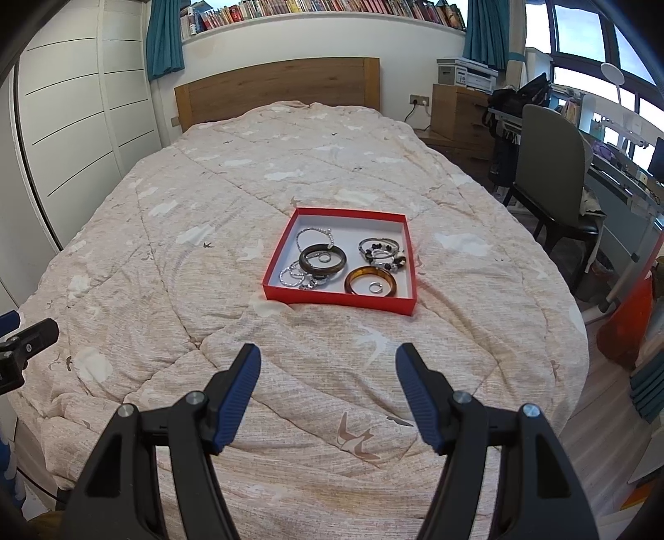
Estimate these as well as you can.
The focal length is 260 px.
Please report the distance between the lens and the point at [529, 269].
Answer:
Its depth is about 0.356m.
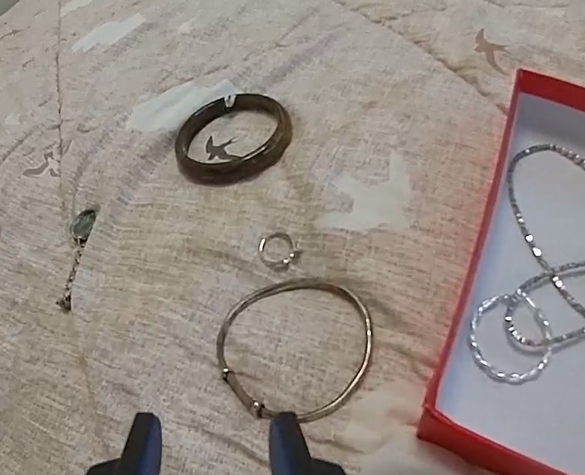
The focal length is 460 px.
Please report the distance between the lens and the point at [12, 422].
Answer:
Its depth is about 0.191m.
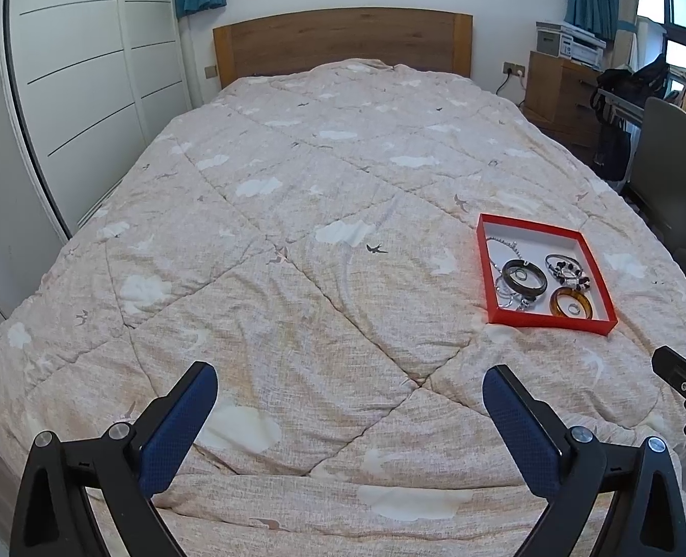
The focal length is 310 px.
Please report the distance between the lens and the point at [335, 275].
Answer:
Its depth is about 0.439m.
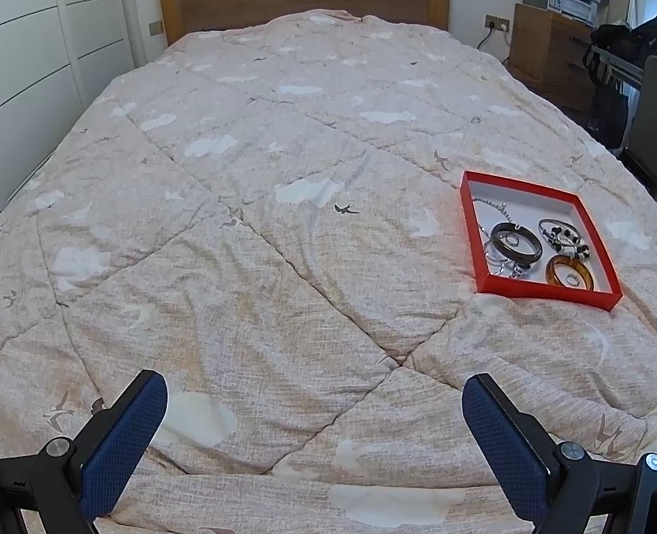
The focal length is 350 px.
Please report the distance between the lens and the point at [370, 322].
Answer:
Its depth is about 0.338m.
